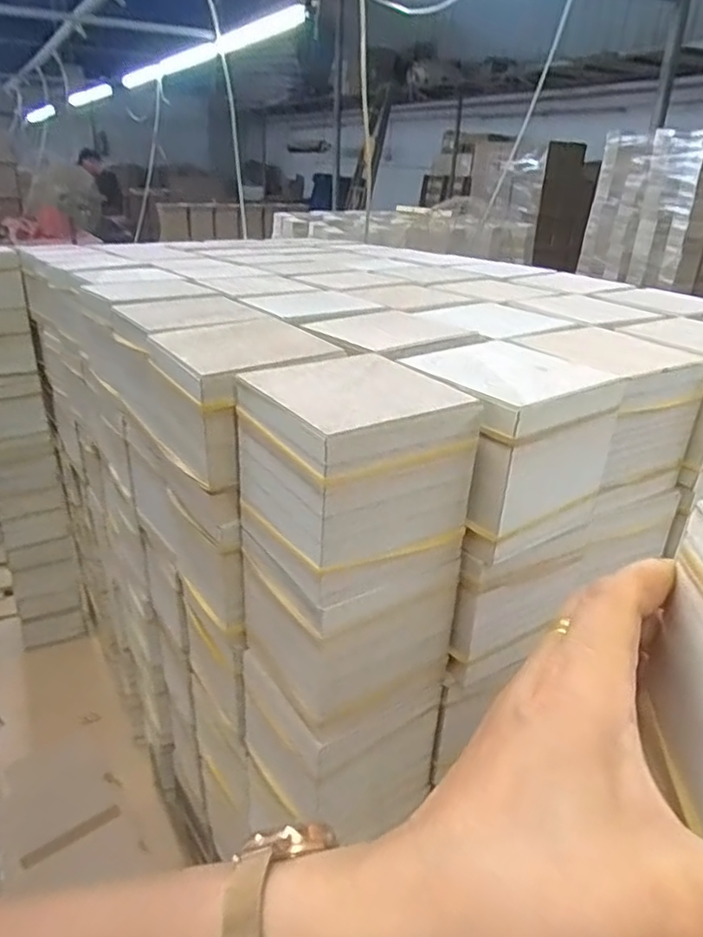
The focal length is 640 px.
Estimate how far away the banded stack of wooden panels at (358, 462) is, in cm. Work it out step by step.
Endpoints: (238, 457), (475, 457)
True size ≈ 12.2 cm
Size in pixels = 475 - 238 = 237 px
Depth = focal length * true size / size in pixels = 640 * 12.2 / 237 = 32.9 cm
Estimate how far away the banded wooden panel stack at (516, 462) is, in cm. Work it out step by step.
Endpoints: (401, 360), (586, 518)
True size ≈ 13.9 cm
Size in pixels = sqrt((586 - 401)^2 + (518 - 360)^2) = 243 px
Depth = focal length * true size / size in pixels = 640 * 13.9 / 243 = 36.6 cm
